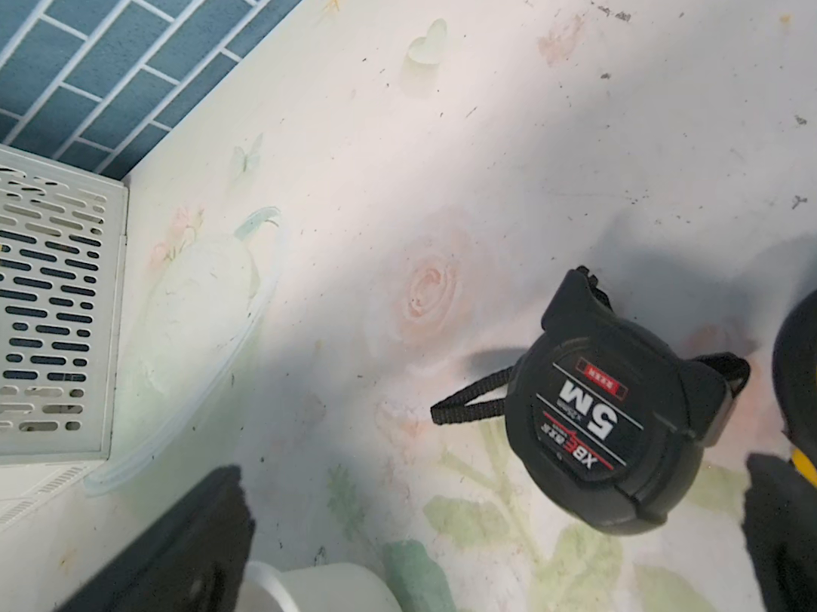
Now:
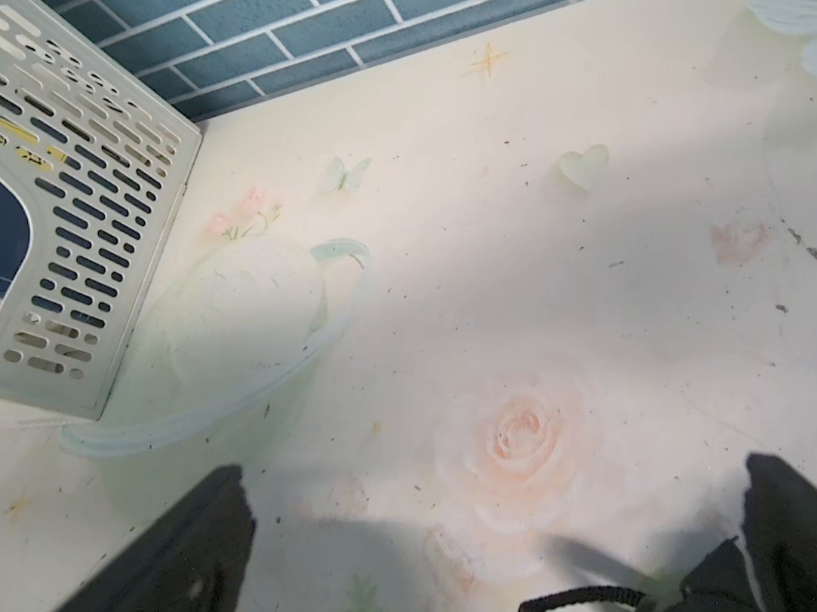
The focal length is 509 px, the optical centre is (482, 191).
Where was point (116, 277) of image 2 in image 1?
[83, 334]
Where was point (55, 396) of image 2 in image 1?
[57, 449]
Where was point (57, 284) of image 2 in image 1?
[24, 355]
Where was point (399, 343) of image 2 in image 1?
[320, 270]
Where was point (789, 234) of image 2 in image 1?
[599, 12]
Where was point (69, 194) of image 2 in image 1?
[7, 275]
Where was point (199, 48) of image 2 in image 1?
[92, 109]
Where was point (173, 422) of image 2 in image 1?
[165, 429]
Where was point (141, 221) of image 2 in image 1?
[90, 279]
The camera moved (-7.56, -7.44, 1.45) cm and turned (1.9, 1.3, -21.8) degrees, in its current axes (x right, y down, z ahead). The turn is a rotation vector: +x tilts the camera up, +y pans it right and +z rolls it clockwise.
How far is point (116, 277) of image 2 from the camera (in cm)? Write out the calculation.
In image 1: (83, 334)
Lens distortion: small, but non-square pixels can throw off triangulation
Depth ≈ 41.3 cm
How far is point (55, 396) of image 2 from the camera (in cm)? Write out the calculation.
In image 1: (57, 449)
Lens distortion: small, but non-square pixels can throw off triangulation
Depth ≈ 35.6 cm
